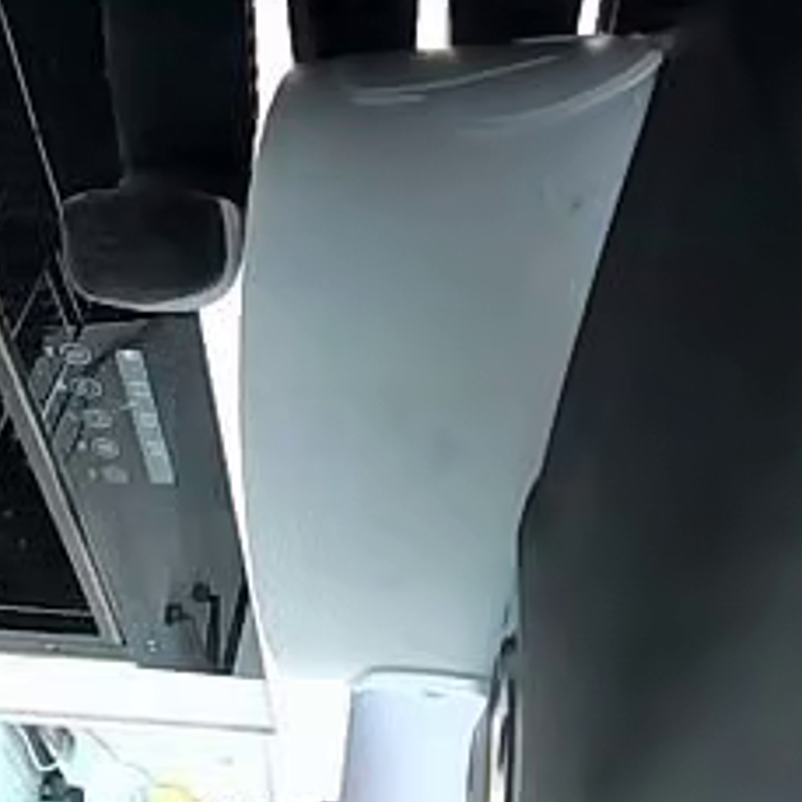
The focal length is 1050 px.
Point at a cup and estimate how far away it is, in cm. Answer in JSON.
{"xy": [415, 341], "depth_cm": 9.0}
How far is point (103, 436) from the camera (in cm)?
59.1
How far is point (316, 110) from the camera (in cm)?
9.8
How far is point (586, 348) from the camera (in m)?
0.07
